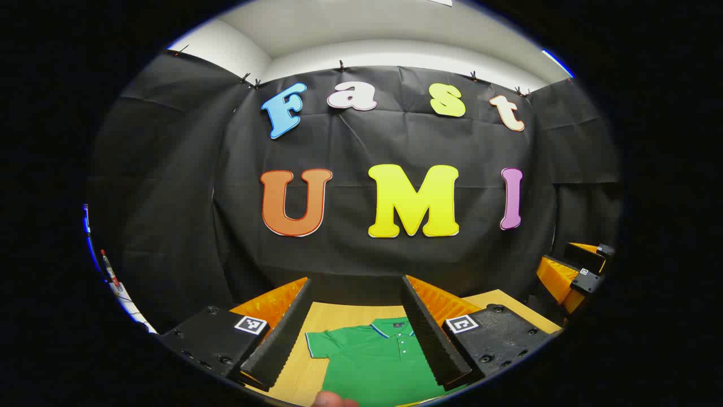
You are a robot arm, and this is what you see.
From where this photo was taken, how far away is point <449, 268>? Measure in mm. Just the number.
Answer:
595
Please give distance of point <317, 215> from the wooden table at <344, 311>. Measure in mm. Just the number.
Answer:
427
What's the camera depth reading for the wooden table at <344, 311>? Measure in mm. Just the number.
Answer:
571
